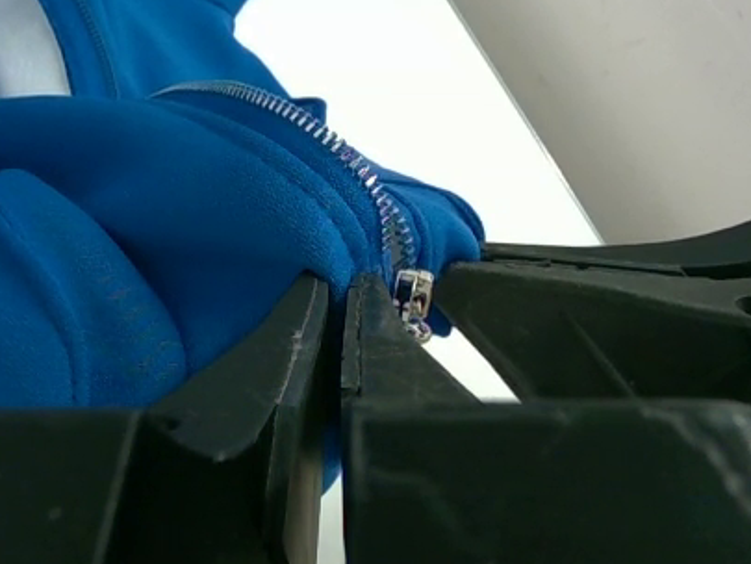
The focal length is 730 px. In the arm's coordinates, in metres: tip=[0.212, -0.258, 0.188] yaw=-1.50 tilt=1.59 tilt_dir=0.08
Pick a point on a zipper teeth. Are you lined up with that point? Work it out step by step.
Zipper teeth: at (395, 230)
Going straight down, the gripper lands at: (58, 494)
Gap right in the picture ~ 0.009 m
Gap up in the picture ~ 0.015 m
Picture right, in the arm's axes = (cos(yaw), sin(yaw)) = (cos(-1.50), sin(-1.50)) = (0.071, -0.997)
Picture up, in the arm's axes = (-sin(yaw), cos(yaw)) = (0.997, 0.071)
Move = gap right * picture right + gap up * picture up = 0.009 * (0.071, -0.997) + 0.015 * (0.997, 0.071) = (0.016, -0.008) m
Goal = tip + move = (0.212, -0.258) + (0.016, -0.008) = (0.228, -0.266) m
Distance to move = sqrt(0.016**2 + (-0.008)**2) = 0.018 m
Lined up (within 0.02 m)? 0.018 < 0.02, so yes
